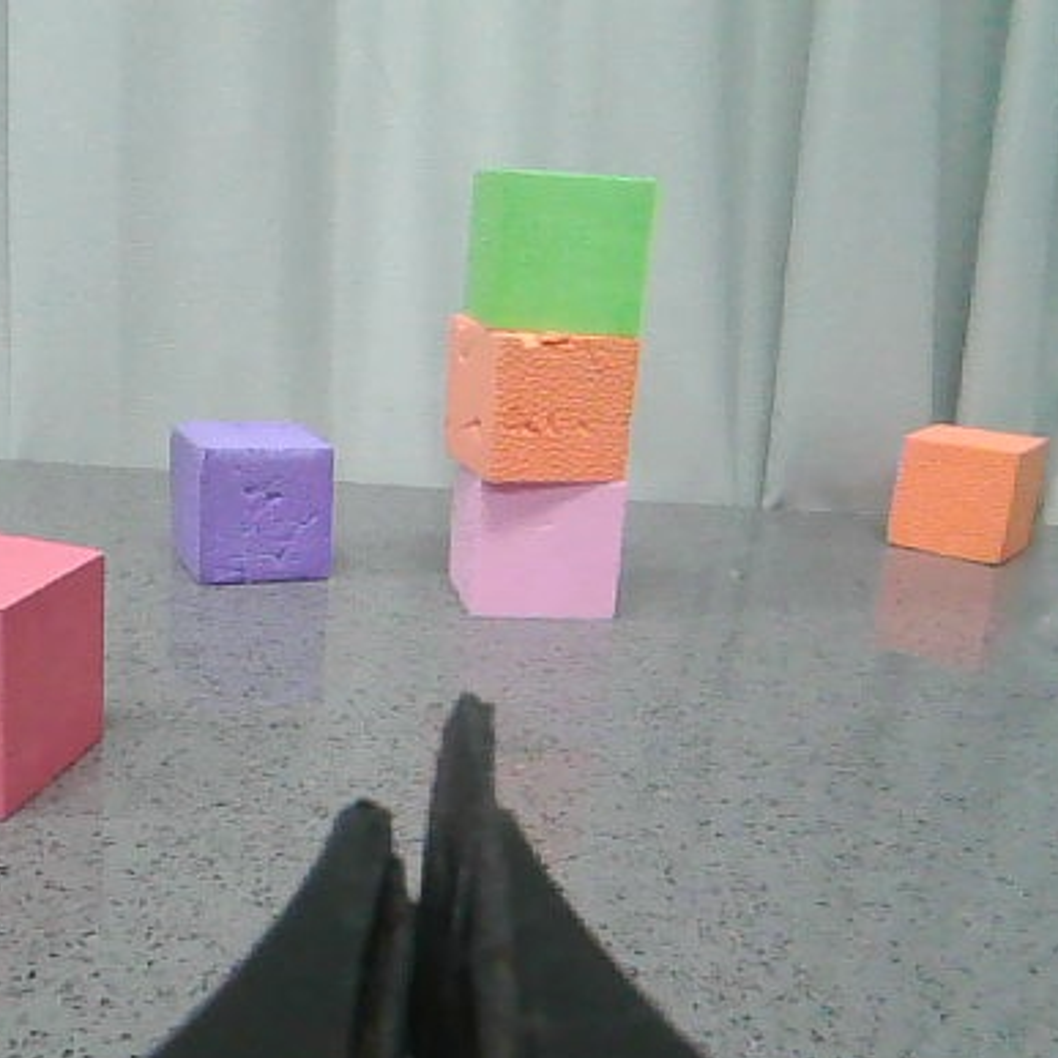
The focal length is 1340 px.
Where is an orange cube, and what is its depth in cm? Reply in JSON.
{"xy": [969, 485], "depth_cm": 70.0}
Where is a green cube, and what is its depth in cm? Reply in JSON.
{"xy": [556, 239], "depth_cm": 51.6}
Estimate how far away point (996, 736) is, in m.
0.470
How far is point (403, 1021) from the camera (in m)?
0.106
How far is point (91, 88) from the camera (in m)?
0.728
